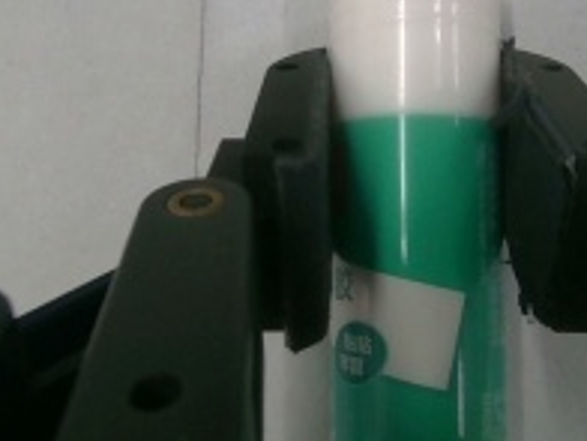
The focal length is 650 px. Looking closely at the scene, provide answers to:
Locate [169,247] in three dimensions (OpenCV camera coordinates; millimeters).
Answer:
(-12, 2, 65)

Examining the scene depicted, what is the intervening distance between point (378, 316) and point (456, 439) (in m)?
0.02

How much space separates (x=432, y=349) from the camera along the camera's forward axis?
74 millimetres

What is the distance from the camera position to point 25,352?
0.07m

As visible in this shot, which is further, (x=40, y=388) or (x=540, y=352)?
(x=540, y=352)

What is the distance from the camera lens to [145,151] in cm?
11.8

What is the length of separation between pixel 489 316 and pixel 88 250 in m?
0.07

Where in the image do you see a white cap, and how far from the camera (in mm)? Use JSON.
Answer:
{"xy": [414, 31], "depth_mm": 77}

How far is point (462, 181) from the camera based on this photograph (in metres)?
0.07

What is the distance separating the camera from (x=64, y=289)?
119 millimetres

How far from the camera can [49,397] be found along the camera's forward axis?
6.6 cm

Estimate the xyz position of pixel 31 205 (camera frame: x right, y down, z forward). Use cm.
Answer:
(-4.6, -0.3, 12.2)

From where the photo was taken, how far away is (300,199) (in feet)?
0.23

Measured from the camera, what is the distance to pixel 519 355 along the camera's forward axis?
0.10 metres

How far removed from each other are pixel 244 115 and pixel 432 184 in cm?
4.9

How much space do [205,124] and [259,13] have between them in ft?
0.07

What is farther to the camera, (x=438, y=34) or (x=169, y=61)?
(x=169, y=61)
